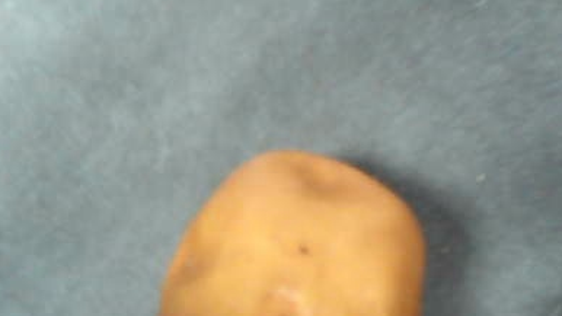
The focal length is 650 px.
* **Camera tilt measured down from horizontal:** 74 deg
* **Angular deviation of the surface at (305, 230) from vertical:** 71 deg
